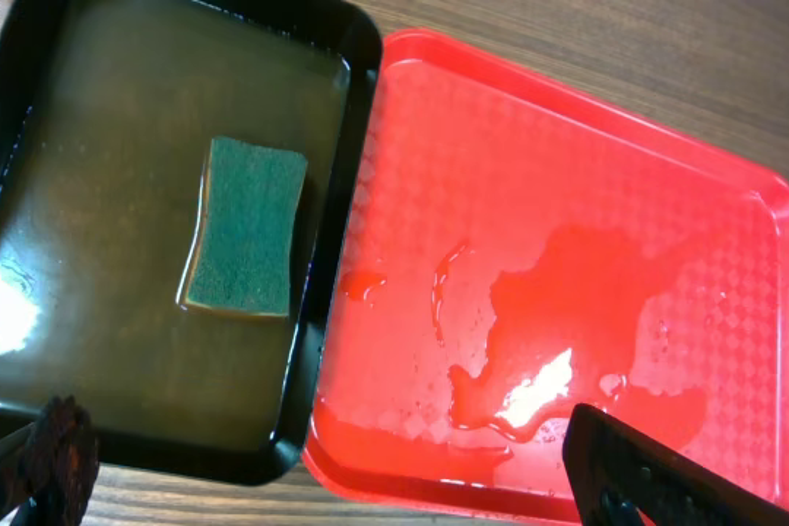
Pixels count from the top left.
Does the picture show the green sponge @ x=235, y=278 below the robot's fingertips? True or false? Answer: false
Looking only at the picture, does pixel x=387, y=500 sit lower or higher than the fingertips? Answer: lower
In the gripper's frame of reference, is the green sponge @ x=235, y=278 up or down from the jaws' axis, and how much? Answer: 4.2 cm down
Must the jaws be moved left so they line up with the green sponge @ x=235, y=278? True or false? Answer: true
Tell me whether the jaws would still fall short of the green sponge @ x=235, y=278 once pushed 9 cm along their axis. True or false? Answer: true
